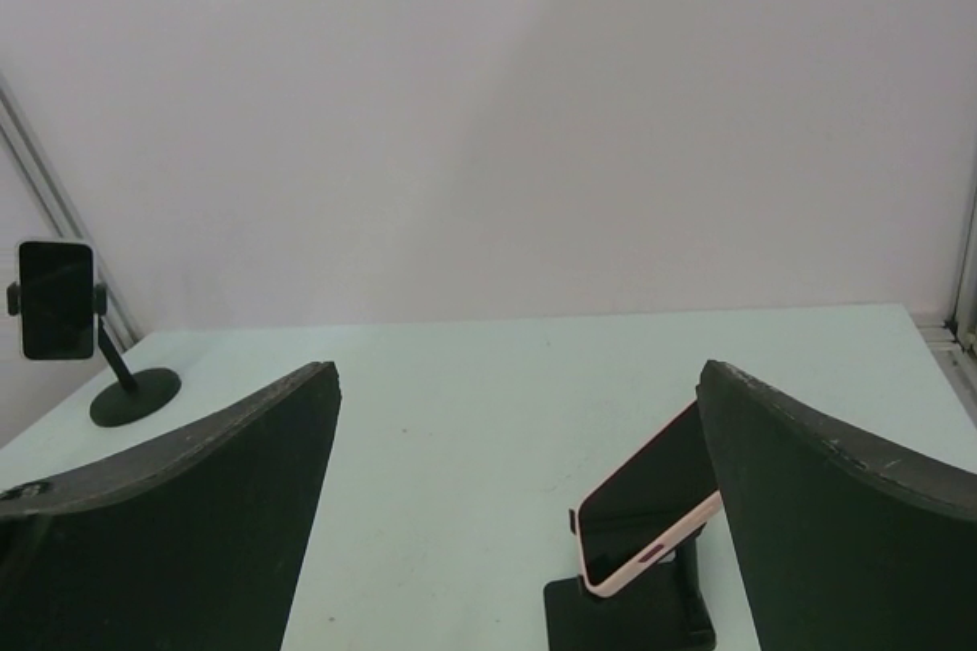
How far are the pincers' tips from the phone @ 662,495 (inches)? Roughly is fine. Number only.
11

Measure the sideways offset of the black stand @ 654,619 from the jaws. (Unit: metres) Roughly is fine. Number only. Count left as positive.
-0.09

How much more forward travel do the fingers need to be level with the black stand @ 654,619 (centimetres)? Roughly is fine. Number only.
2

